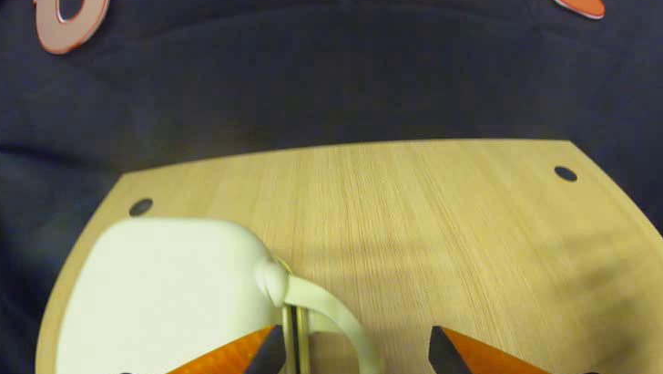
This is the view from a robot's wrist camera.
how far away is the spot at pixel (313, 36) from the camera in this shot 0.419 metres.
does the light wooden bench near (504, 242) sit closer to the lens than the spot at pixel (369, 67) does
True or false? True.
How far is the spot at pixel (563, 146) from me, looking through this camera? 0.615 metres.
